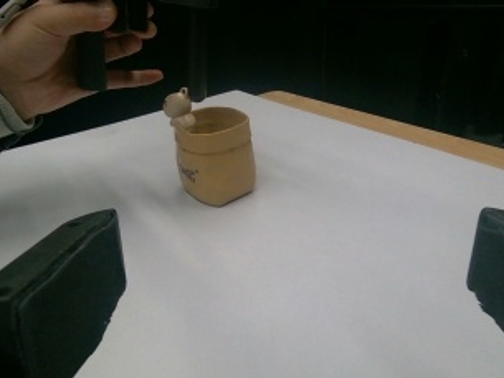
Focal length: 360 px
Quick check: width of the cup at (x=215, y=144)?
About 7.5 cm, judging by the image.
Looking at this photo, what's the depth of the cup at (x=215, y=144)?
I'd say 32.2 cm.
